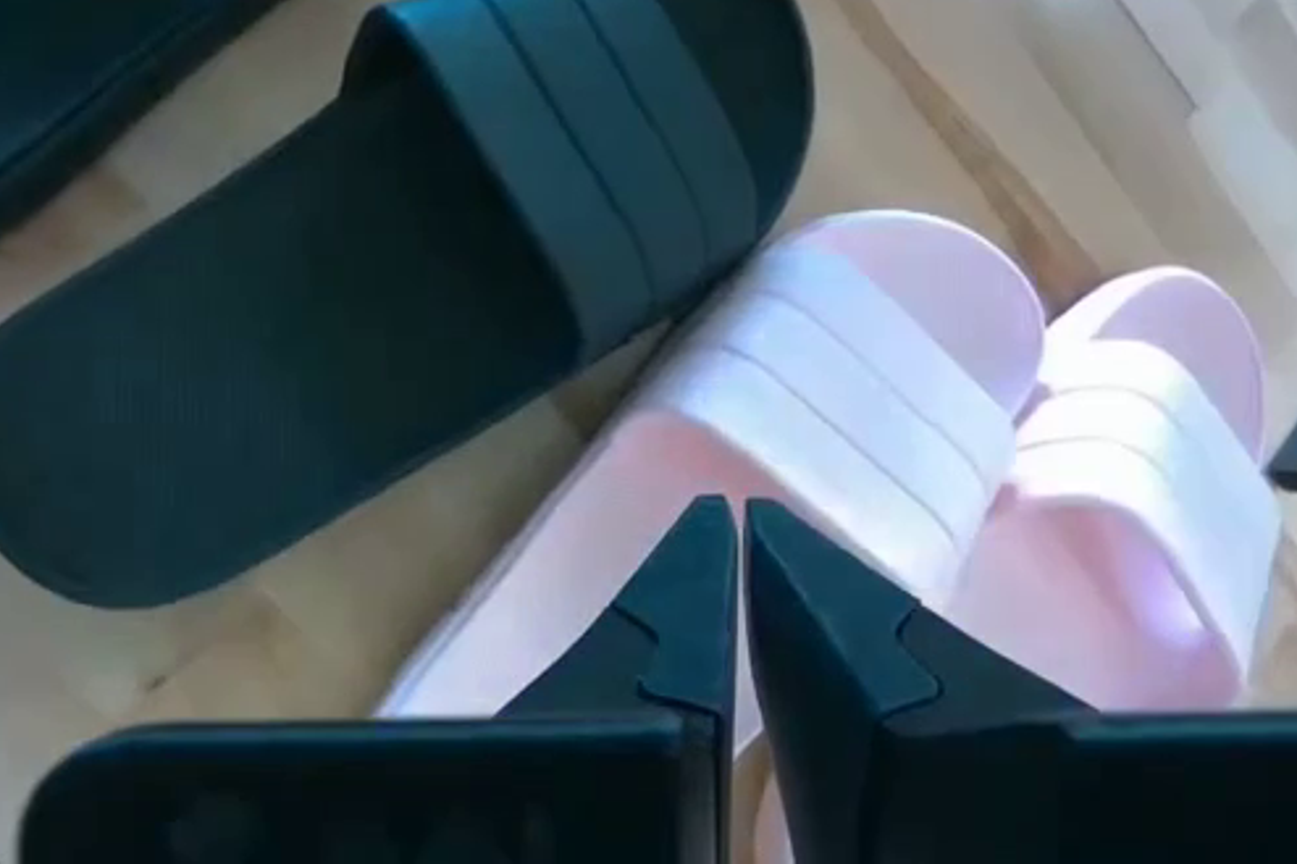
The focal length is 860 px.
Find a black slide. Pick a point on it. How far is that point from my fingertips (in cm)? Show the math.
Where the fingertips would meet: pixel (761, 540), depth ~ 10.9 cm
Black slide: pixel (536, 179), depth ~ 19.3 cm
Ahead = object depth - fingertip depth = 19.3 - 10.9 = 8.4 cm
Right of the fingertips ~ -4.2 cm
Down from the fingertips ~ -6.7 cm
Straight-line distance = sqrt(ahead**2 + right**2 + down**2) = sqrt(8.4**2 + (-4.2)**2 + (-6.7)**2) = 11.5 cm
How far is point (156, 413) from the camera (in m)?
0.178
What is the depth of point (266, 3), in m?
0.219
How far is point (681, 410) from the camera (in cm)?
20.3
